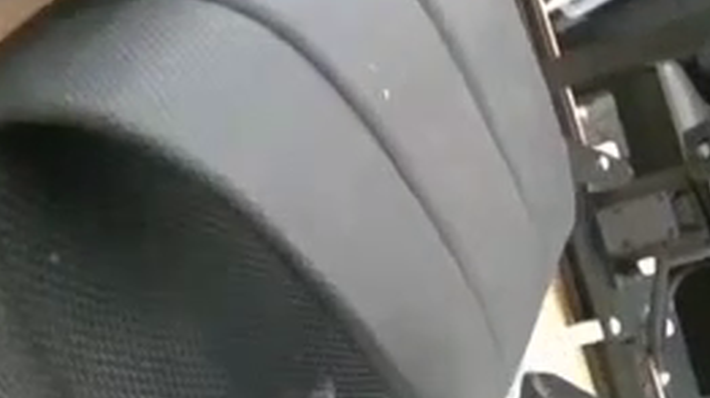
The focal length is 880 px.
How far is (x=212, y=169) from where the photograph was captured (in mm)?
116

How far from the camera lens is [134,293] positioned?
14.6 cm

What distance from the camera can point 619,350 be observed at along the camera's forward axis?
20.77 inches

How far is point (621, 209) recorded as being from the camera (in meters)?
0.53

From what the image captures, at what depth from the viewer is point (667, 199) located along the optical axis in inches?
20.24

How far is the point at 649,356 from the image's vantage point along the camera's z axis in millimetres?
541

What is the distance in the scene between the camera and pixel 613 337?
0.51 m

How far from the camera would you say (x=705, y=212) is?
504 mm
